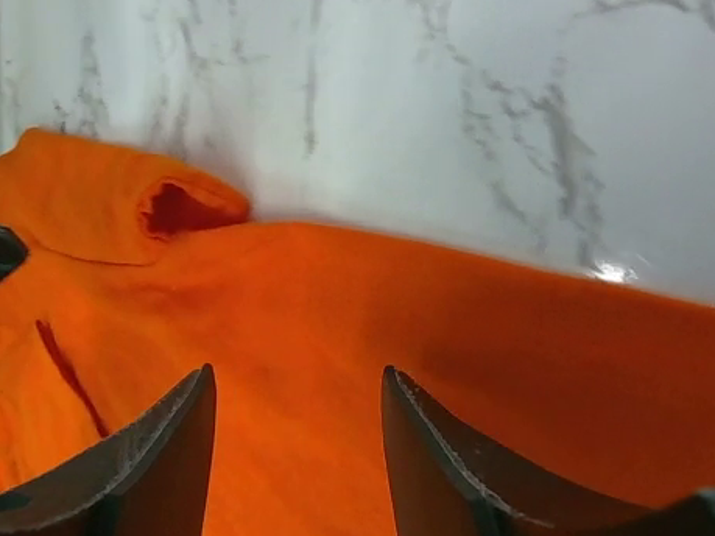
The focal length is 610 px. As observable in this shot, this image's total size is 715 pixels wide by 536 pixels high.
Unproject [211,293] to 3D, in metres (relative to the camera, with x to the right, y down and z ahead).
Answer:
(-0.052, 0.009, 0.211)

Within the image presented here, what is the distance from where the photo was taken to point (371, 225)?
0.167 m

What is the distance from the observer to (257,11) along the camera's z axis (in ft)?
0.636

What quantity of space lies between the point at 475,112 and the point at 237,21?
0.098 metres

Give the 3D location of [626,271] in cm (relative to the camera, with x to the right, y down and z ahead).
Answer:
(5.3, 0.1, 12.4)

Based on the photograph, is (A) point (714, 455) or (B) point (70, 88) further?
(B) point (70, 88)

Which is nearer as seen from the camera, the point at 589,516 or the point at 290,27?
the point at 589,516

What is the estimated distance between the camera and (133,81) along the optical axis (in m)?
0.249

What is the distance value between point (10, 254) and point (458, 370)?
5.74 inches

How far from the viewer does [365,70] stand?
0.543 feet

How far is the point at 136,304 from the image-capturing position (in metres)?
0.236

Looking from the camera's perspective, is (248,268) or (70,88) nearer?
(248,268)

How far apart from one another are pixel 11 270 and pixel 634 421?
0.603ft

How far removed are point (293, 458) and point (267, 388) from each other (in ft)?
0.078

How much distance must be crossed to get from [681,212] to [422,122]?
6.3cm

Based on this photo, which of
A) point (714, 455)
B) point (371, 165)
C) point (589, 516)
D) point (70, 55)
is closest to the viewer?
point (589, 516)

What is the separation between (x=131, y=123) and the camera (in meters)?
0.252

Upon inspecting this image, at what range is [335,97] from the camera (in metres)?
0.173

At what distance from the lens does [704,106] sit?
114 millimetres

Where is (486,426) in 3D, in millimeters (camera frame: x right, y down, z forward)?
(30, 37, 144)

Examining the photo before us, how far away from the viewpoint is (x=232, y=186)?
20.7 centimetres

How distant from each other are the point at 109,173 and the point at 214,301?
0.075 m

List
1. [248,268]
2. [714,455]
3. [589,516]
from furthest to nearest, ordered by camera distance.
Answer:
1. [248,268]
2. [714,455]
3. [589,516]
